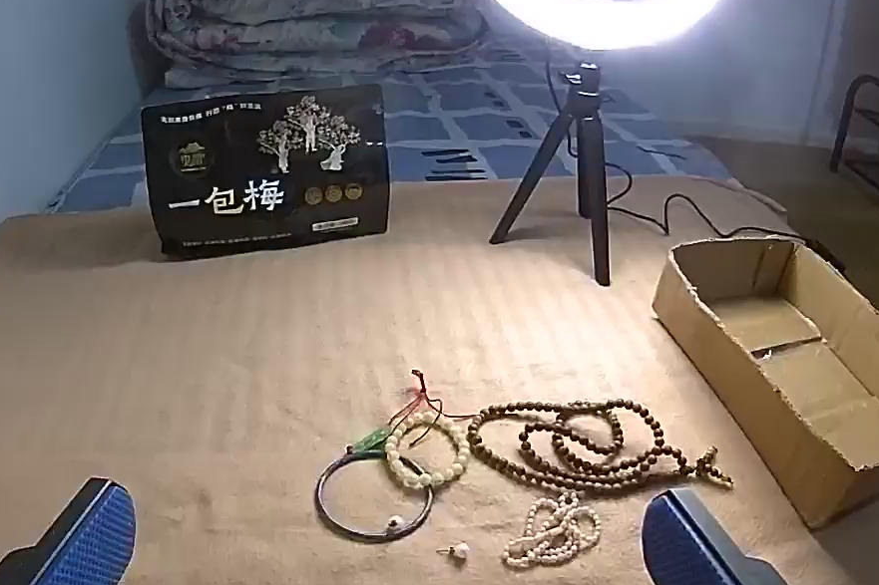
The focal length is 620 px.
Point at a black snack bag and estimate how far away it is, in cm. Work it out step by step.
Location: (266, 174)
Opposite edges: (143, 180), (389, 159)
Apparent size = √((389 - 143)² + (180 - 159)²) = 247 px
Real size ≈ 24.1 cm
Distance = focal length · real size / apparent size = 620 · 24.1 / 247 = 60.5 cm
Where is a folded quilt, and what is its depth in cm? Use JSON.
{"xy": [311, 0], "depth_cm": 111.5}
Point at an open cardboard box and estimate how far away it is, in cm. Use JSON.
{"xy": [810, 364], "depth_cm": 43.7}
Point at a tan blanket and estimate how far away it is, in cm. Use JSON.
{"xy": [202, 384], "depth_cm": 45.1}
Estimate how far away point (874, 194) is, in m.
1.55
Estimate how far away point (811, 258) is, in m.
0.47
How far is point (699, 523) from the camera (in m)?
0.09
